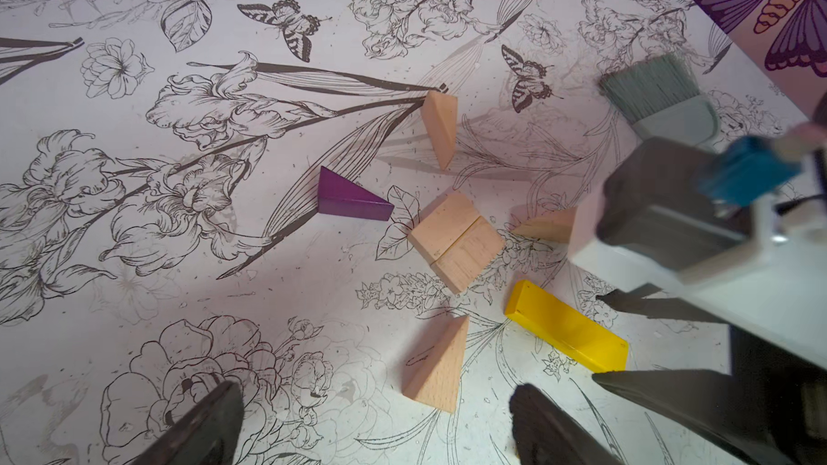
Measured along the approach axis, the fingertips are short of the purple wedge @ (349, 197) by 15.1cm.
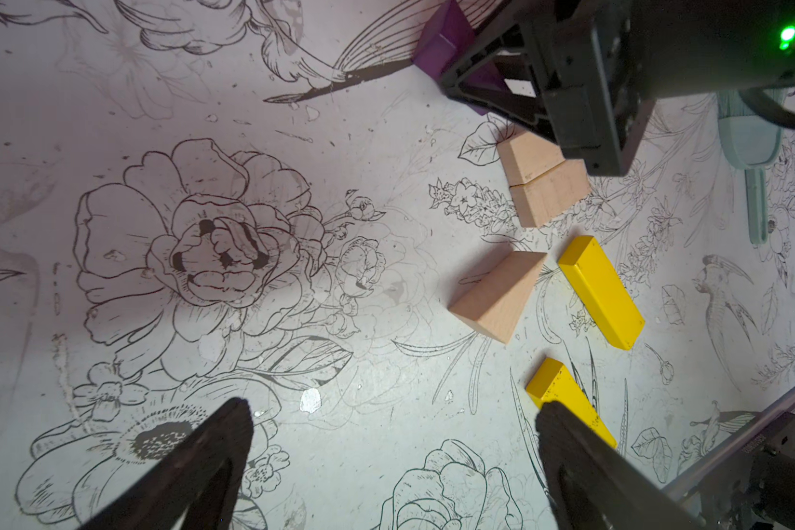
Measured along the approach axis, the fingertips are short of the beige square @ (542, 182) by 15.1cm.
